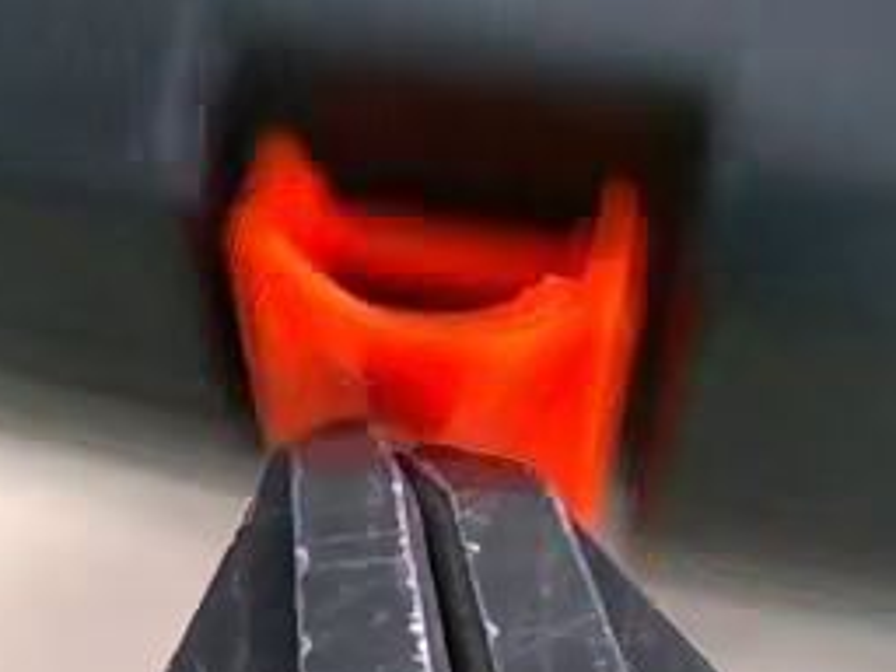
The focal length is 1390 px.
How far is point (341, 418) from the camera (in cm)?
9.9
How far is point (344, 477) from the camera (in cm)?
8.7
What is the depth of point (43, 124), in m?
0.104
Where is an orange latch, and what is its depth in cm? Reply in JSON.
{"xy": [456, 334], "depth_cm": 8.9}
